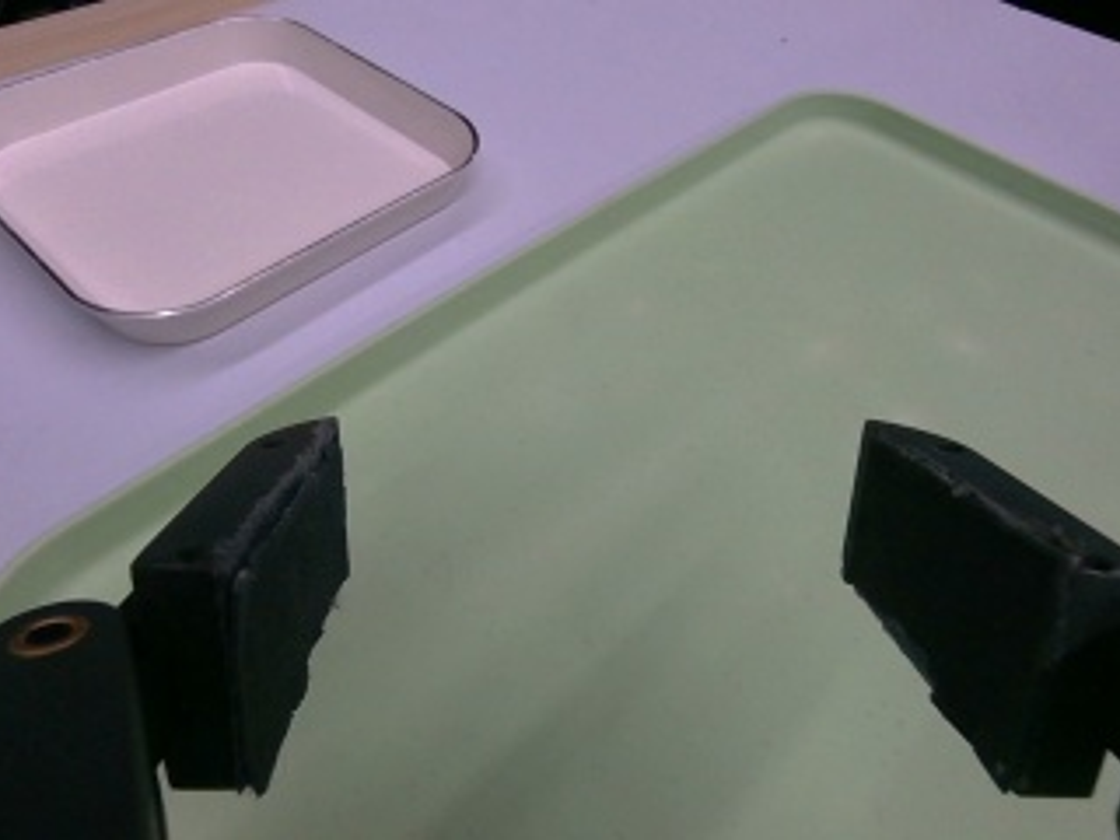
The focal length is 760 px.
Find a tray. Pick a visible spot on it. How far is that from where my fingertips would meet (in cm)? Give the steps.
Where the fingertips would meet: pixel (597, 470), depth ≈ 11.4 cm
Tray: pixel (194, 166), depth ≈ 29.1 cm
Ahead = object depth − fingertip depth = 29.1 − 11.4 = 17.7 cm
Right of the fingertips ≈ -14.0 cm
Down from the fingertips ≈ -10.5 cm
Distance = √(ahead² + right² + down²) = √(17.7² + (-14.0)² + (-10.5)²) = 24.9 cm
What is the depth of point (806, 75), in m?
0.376
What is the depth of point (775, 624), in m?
0.188
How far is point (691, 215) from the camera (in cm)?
28.9
